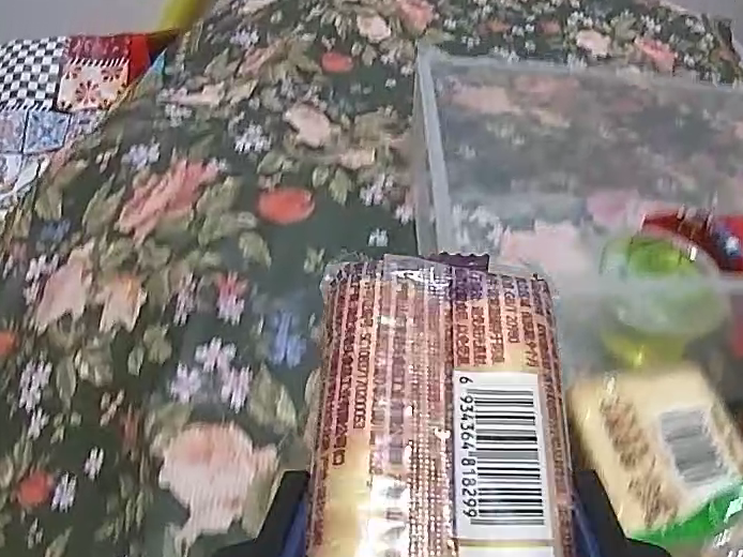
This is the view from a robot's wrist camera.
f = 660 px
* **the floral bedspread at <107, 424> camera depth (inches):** 10
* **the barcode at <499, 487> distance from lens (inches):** 4
